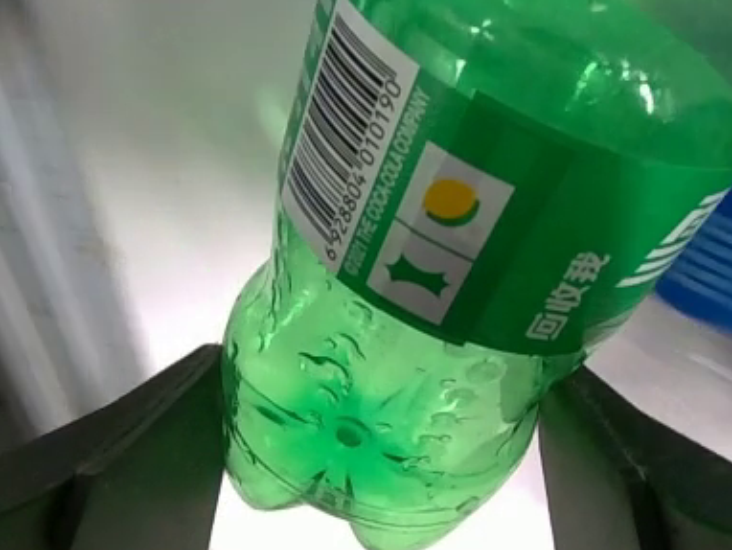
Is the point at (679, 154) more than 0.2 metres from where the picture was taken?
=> No
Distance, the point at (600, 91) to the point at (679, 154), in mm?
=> 13
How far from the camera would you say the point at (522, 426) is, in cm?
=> 12.9
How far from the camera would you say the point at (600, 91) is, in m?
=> 0.089
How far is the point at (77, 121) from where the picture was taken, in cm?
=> 18.9
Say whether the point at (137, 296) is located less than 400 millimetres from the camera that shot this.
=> Yes
